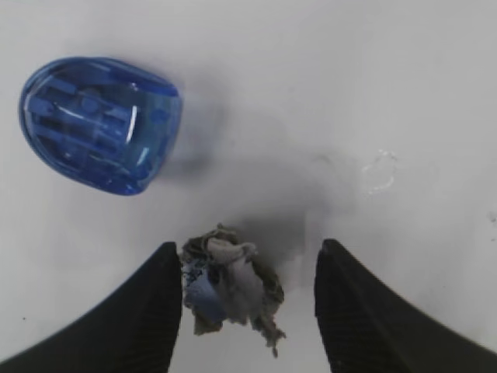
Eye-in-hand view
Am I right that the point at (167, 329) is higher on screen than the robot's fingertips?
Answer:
No.
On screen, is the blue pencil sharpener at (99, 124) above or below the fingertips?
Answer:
In the image, the blue pencil sharpener at (99, 124) is above the fingertips.
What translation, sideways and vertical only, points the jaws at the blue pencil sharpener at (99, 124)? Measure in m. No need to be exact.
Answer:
You'd go 0.04 meters left and 0.04 meters up.
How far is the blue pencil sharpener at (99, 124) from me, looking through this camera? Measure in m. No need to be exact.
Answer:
It's 0.11 meters away.
